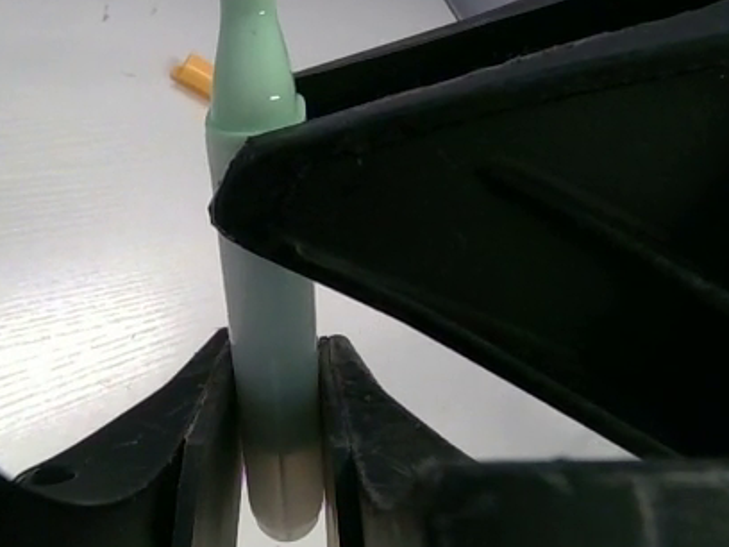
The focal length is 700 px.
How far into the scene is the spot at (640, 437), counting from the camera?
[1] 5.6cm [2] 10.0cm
2
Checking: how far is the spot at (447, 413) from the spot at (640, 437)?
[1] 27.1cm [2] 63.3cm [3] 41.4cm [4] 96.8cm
3
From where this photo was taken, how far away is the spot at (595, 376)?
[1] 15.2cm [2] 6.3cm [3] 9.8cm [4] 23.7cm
3
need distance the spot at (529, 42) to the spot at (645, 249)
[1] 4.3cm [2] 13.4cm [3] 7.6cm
1
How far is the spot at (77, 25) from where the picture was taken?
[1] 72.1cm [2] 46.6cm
2
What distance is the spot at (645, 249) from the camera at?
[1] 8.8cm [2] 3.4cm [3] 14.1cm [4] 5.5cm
1
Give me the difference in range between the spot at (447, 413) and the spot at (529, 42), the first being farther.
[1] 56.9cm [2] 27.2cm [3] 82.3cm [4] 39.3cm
4
